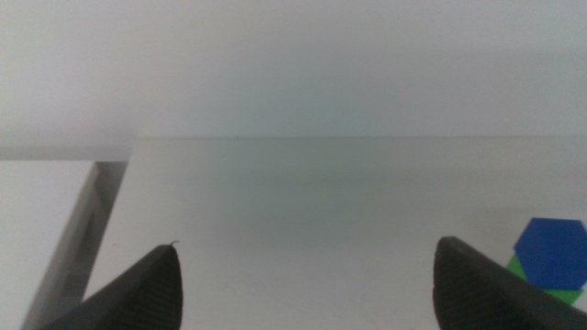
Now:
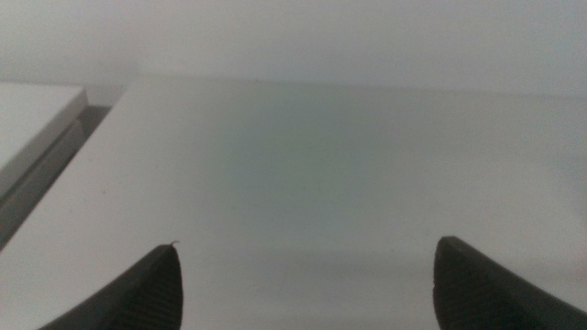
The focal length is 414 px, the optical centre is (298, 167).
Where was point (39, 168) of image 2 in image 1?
[73, 242]
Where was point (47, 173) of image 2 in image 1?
[78, 243]
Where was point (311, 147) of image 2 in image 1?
[284, 215]
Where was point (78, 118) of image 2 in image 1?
[94, 185]
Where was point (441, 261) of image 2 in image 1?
on the gripper
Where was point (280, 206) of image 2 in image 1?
[261, 280]
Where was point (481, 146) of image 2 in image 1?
[416, 203]
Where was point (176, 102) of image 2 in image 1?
[174, 171]
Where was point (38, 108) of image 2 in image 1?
[63, 187]
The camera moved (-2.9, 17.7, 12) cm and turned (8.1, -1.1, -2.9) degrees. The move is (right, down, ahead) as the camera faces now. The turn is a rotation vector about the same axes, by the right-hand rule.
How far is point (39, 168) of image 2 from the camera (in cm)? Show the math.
Same point in image 1: (73, 242)
Lens distortion: small
With the camera's turn undone = (73, 242) rotated by (-8.1, 1.1, 2.9) degrees = (71, 292)
Shift in y = 292 - 168 = 124 px
Pixels from centre = 292 - 167 = 125 px
Depth = (focal length × move down - pixels from centre × move ahead) / shift = (414 × 17.7 - 125 × 12) / 124 = (7327.8 - 1500) / 124 = 5827.8 / 124 = 47.0 cm
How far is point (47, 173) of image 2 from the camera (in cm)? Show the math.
Same point in image 1: (78, 243)
Lens distortion: small
With the camera's turn undone = (78, 243) rotated by (-8.1, 1.1, 2.9) degrees = (76, 293)
Shift in y = 293 - 173 = 120 px
Pixels from centre = 293 - 167 = 126 px
Depth = (focal length × move down - pixels from centre × move ahead) / shift = (414 × 17.7 - 126 × 12) / 120 = (7327.8 - 1512) / 120 = 5815.8 / 120 = 48.5 cm
